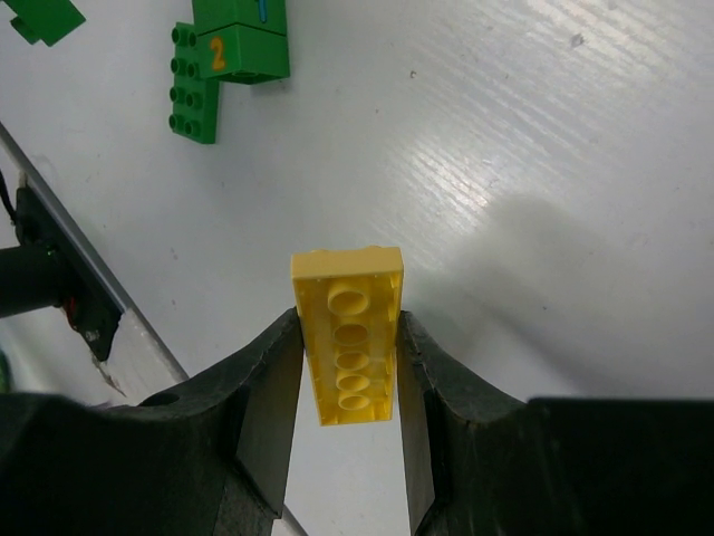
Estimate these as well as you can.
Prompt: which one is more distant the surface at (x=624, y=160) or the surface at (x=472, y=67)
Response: Between the surface at (x=624, y=160) and the surface at (x=472, y=67), the one lying at greater depth is the surface at (x=472, y=67).

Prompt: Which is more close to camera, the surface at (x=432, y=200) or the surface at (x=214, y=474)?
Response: Comparing how far the surface at (x=432, y=200) and the surface at (x=214, y=474) are from the camera, the nearer is the surface at (x=214, y=474).

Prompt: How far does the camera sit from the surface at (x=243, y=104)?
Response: As far as I can tell, the surface at (x=243, y=104) is 24.3 cm from the camera.

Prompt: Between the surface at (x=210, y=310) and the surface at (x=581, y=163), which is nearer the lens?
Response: Of the surface at (x=581, y=163) and the surface at (x=210, y=310), the lower depth value goes to the surface at (x=581, y=163).

